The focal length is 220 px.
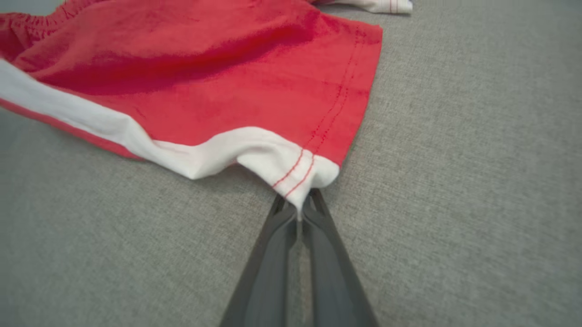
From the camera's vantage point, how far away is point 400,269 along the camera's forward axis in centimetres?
8.6

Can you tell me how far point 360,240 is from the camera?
0.093m

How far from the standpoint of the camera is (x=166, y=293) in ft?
0.324

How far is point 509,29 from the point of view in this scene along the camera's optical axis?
0.501 feet

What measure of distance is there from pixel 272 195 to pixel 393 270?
5.9 cm

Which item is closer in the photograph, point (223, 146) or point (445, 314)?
point (445, 314)

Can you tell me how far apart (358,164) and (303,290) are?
0.200 ft

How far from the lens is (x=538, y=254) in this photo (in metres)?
0.081

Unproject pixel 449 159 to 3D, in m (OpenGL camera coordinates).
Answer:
(0.076, 0.001, -0.105)

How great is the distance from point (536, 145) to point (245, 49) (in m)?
0.171

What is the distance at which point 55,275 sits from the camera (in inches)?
4.72

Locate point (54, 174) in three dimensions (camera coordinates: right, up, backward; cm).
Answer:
(-16.9, -0.9, -15.4)

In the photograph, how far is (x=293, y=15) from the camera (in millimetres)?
153

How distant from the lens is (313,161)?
0.091 meters

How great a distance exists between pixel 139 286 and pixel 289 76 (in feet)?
0.462

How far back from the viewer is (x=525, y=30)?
0.491ft

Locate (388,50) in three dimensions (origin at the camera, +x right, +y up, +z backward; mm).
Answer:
(68, 77, -153)

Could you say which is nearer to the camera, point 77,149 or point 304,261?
point 304,261

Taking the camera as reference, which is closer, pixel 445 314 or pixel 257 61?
pixel 445 314

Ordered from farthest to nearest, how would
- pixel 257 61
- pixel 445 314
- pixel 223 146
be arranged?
pixel 257 61
pixel 223 146
pixel 445 314

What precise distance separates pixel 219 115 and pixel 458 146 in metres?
0.130

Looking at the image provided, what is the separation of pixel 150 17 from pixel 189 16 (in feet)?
0.089

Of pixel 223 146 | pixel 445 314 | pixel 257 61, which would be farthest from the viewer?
pixel 257 61
